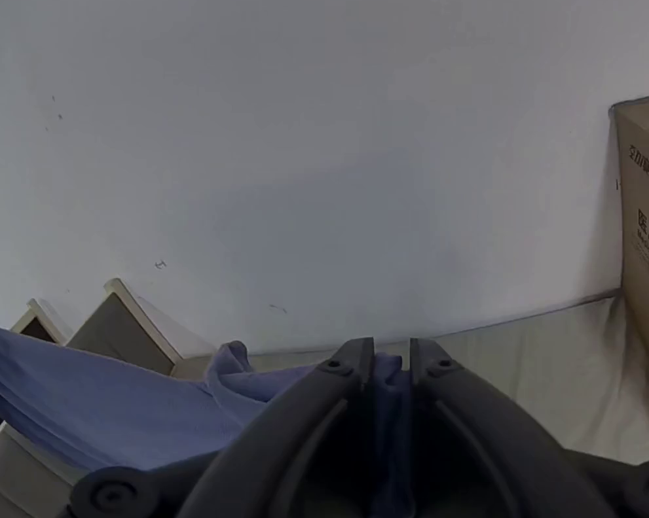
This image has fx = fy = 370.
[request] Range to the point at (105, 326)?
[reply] 114.1 centimeters
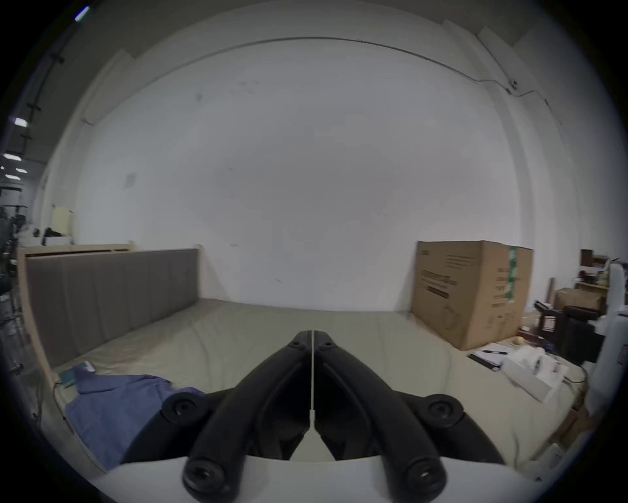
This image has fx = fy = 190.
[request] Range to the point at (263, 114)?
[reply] 114.3 centimeters
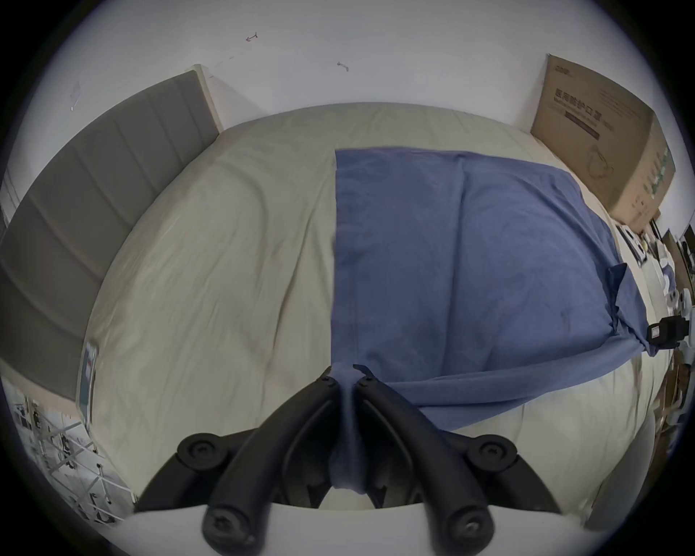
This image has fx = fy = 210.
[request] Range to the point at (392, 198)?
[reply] 24.7 centimeters
